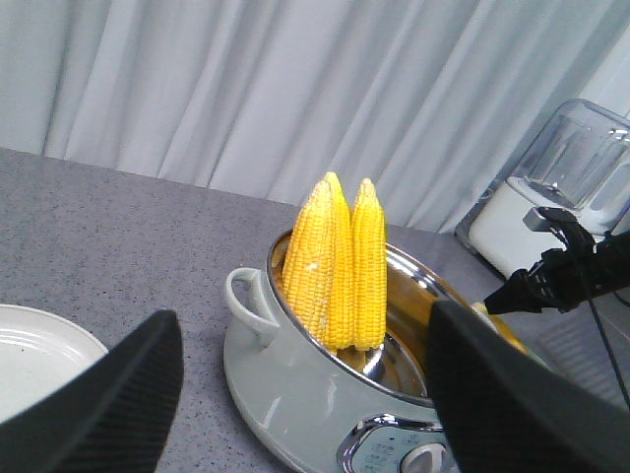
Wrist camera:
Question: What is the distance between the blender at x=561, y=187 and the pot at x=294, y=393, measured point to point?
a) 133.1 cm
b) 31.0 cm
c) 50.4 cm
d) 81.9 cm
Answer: d) 81.9 cm

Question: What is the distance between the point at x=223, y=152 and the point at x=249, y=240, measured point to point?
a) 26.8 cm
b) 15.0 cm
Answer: b) 15.0 cm

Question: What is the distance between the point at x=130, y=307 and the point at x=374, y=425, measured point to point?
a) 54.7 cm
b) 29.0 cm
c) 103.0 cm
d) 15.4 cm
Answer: b) 29.0 cm

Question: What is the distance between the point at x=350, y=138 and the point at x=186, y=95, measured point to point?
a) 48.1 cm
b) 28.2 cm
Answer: b) 28.2 cm

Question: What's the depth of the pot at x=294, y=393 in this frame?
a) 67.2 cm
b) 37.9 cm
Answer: b) 37.9 cm

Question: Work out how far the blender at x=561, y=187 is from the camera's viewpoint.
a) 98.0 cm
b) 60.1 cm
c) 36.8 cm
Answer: a) 98.0 cm

